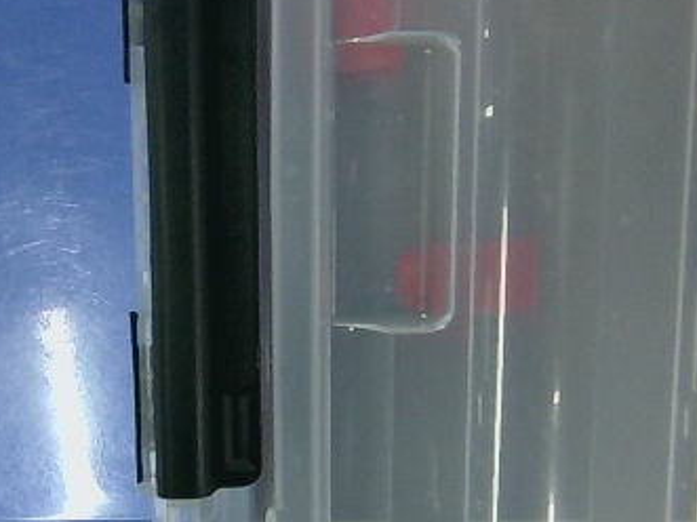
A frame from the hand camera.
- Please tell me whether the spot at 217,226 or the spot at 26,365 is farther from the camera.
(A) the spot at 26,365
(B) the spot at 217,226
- (A)
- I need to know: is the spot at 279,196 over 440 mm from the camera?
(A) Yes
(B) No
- (B)
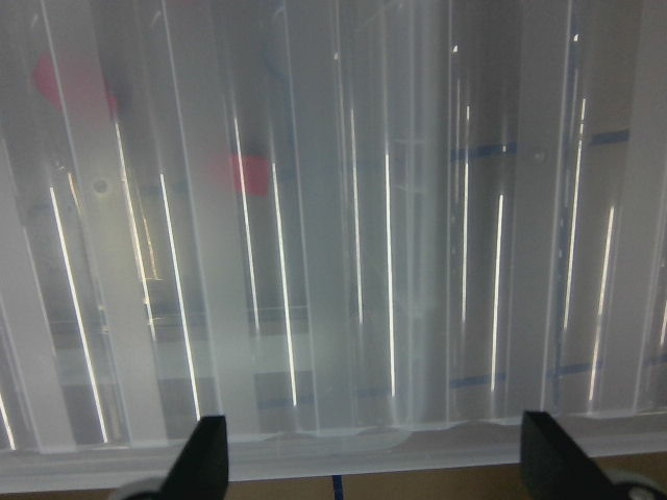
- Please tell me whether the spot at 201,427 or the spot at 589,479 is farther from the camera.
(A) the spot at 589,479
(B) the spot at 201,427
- (B)
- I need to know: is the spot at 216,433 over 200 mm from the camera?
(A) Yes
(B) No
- (B)
